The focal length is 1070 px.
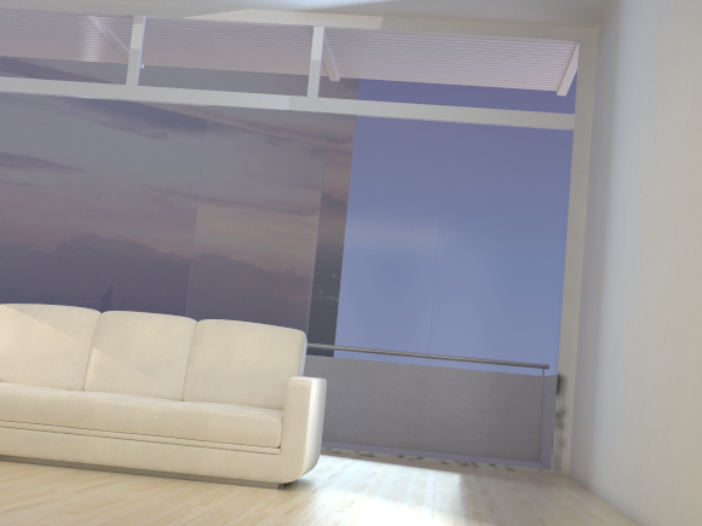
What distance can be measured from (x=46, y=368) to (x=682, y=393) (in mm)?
3473

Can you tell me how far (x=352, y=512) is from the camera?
4745mm

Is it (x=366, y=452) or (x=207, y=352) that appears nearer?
(x=207, y=352)

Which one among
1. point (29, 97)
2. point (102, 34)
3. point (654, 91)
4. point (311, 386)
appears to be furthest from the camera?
point (29, 97)

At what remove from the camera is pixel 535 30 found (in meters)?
8.74

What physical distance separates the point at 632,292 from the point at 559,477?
2.55 meters

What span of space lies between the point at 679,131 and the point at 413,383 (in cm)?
389

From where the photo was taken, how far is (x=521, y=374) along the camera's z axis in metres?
8.46

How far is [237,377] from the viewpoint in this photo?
601 cm

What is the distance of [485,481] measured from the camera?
23.2ft

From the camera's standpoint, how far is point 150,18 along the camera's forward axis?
909cm

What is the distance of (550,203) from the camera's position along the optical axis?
860 cm

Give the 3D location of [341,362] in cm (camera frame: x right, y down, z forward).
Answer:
(-7, 79, 859)

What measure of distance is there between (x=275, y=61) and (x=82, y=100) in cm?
470

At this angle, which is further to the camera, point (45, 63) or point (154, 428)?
point (45, 63)

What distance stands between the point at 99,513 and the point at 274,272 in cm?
483

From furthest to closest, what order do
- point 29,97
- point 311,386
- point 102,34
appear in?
point 29,97 > point 102,34 > point 311,386

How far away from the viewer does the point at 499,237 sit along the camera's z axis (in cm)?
860

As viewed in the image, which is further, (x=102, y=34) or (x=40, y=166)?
(x=40, y=166)

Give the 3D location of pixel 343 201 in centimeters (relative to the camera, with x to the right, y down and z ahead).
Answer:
(-6, -50, 874)

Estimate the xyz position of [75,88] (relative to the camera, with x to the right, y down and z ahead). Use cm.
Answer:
(-232, -147, 901)

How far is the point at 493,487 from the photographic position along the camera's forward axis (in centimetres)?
667

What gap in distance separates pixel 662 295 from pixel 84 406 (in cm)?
295
